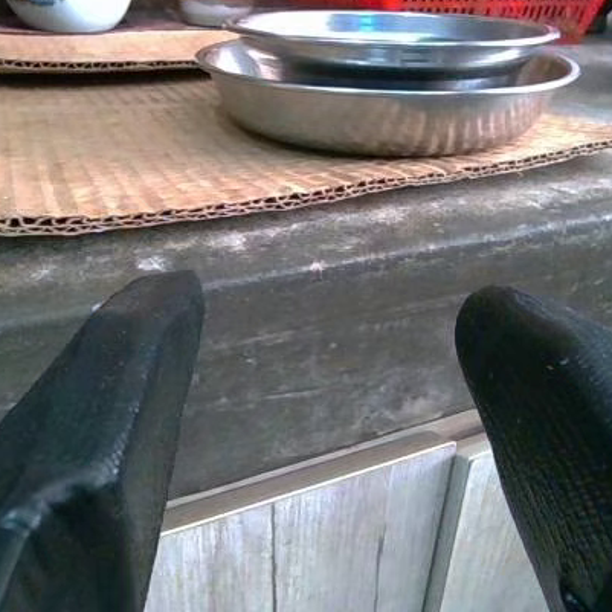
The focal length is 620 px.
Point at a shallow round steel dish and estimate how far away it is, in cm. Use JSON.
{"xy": [402, 122], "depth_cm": 21.6}
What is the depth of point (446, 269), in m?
0.19
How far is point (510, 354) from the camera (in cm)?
8.5
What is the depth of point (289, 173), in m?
0.21
